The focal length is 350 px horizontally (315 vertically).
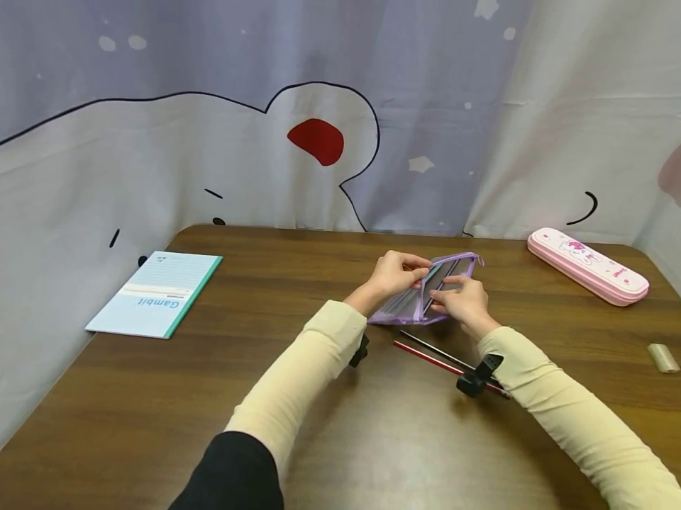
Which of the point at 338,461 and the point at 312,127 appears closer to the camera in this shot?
the point at 338,461

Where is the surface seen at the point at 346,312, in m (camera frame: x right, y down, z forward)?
(0.008, 0.076, 0.416)

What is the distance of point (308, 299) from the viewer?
63.4 cm

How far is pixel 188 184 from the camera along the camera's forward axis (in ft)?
2.478

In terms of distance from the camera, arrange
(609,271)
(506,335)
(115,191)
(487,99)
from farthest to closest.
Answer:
(115,191)
(609,271)
(487,99)
(506,335)

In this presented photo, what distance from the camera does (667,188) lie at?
62.3cm

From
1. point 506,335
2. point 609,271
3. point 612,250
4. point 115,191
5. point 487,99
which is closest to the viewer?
point 506,335

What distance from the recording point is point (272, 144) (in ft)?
2.201

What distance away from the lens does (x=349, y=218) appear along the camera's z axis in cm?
77.1

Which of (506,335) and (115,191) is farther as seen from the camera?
(115,191)

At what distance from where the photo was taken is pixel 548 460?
0.415 meters

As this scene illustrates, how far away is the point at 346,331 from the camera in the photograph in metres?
0.404

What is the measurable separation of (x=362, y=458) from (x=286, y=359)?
188 millimetres

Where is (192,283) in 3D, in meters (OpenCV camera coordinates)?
(-0.279, 0.059, 0.680)

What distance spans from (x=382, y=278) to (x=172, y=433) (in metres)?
0.353

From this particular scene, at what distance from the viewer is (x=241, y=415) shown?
32.5cm

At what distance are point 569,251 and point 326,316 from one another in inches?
20.57

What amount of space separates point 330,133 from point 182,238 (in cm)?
42.8

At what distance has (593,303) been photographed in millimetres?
599

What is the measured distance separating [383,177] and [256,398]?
503mm

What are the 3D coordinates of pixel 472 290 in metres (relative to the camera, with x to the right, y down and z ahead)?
(0.191, 0.057, 0.489)

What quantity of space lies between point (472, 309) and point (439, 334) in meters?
0.128

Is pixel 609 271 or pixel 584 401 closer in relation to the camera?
pixel 584 401
